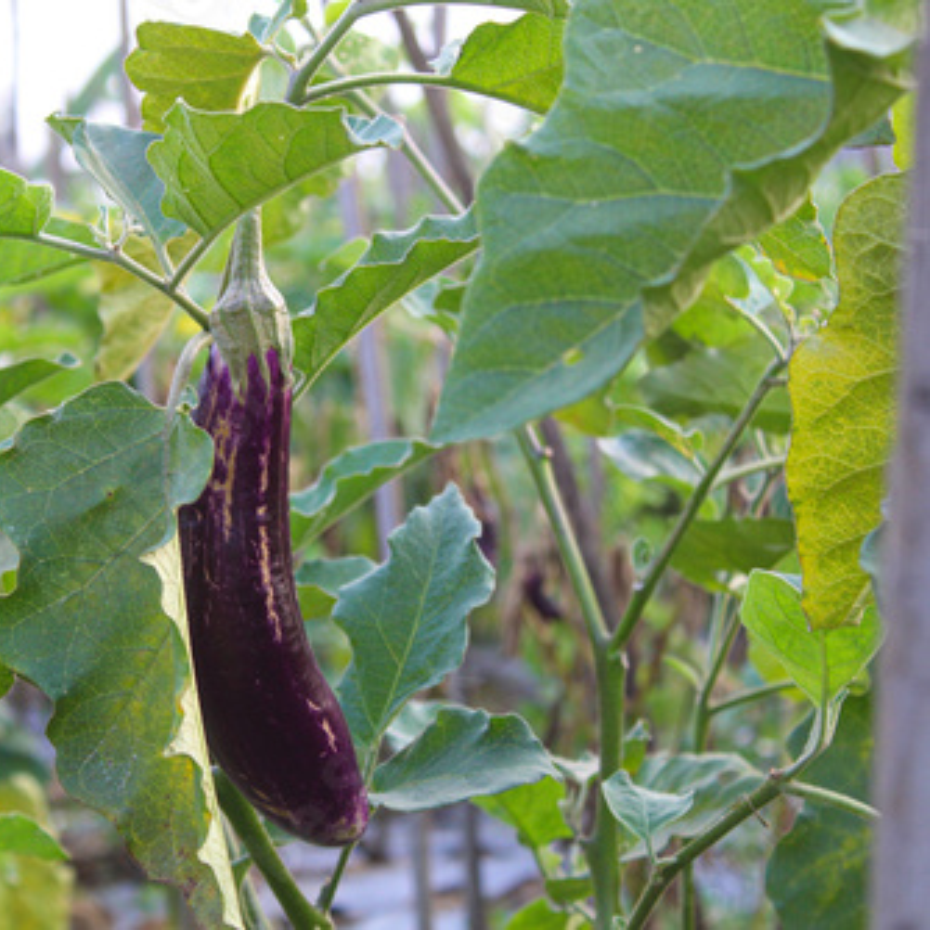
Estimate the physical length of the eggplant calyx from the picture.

4.8 cm

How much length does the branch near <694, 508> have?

11.2 cm

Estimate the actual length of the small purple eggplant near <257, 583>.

16.8 cm

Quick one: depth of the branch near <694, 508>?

64.0 cm

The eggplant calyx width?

2.0 cm

